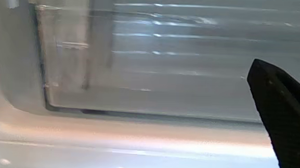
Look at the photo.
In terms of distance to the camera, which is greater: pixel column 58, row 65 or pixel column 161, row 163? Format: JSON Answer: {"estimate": "pixel column 161, row 163"}
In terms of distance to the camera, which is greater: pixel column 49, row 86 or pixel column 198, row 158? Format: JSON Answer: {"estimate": "pixel column 198, row 158"}
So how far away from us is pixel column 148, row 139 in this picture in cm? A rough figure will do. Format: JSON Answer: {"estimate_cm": 22}
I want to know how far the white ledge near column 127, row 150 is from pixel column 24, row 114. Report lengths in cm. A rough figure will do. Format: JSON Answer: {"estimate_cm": 7}
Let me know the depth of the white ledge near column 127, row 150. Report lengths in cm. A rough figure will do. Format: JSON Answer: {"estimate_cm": 22}
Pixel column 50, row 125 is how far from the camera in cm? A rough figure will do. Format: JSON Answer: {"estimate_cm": 21}
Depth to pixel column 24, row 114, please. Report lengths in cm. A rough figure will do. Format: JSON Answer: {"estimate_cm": 20}
